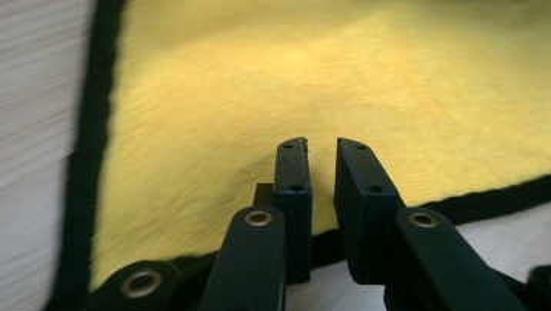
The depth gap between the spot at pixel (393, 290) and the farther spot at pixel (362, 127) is 0.076 m.
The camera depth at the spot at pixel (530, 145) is 0.150 m.
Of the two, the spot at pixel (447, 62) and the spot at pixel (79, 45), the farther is the spot at pixel (447, 62).
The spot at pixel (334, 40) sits 0.161 m from the camera.
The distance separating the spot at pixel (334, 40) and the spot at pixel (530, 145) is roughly 0.104 m.
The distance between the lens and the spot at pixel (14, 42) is 0.131 m.
